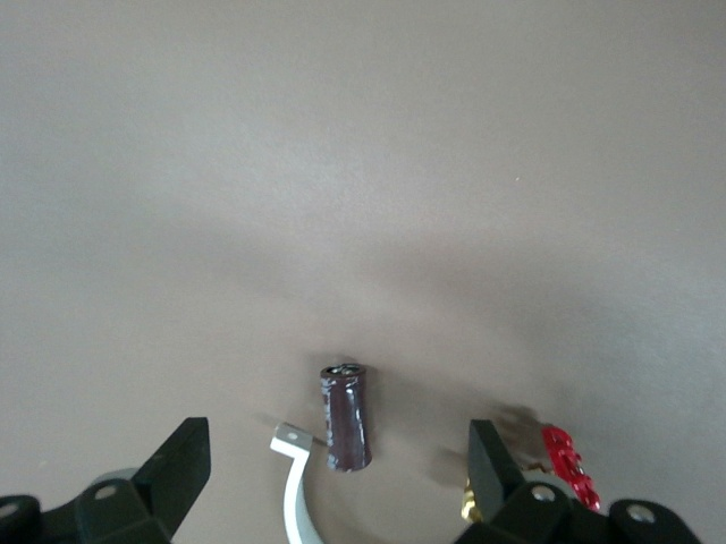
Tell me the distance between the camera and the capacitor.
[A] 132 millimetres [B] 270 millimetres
B
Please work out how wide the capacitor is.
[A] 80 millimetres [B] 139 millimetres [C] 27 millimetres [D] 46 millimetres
C
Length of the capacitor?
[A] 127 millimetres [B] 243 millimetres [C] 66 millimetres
C
